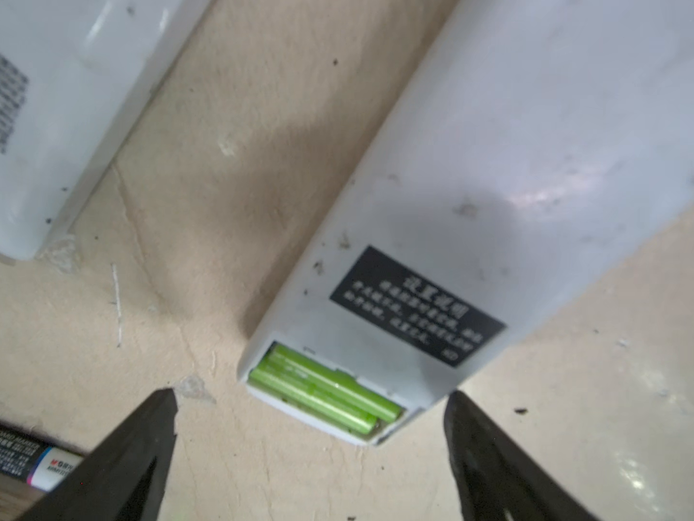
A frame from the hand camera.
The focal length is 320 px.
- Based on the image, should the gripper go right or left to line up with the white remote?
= right
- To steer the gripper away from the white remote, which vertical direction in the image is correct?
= down
